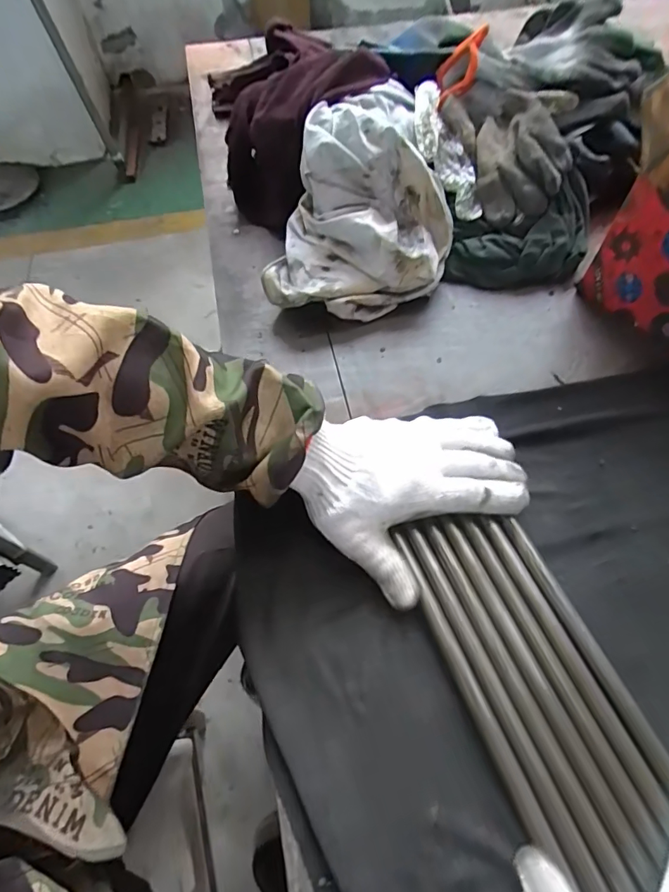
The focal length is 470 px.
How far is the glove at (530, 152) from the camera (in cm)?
51.1
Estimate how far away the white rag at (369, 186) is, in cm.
49.7
